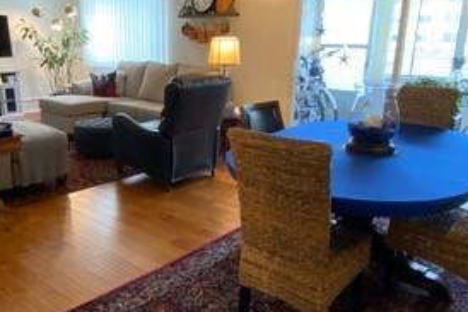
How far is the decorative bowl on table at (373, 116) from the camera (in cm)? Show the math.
Endpoints: (373, 85), (373, 155)
Actual size ≈ 37.1 cm
Size in pixels = 155 − 85 = 70 px
Focal length ≈ 440 px
Depth = focal length × actual size / size in pixels = 440 × 37.1 / 70 = 233.2 cm
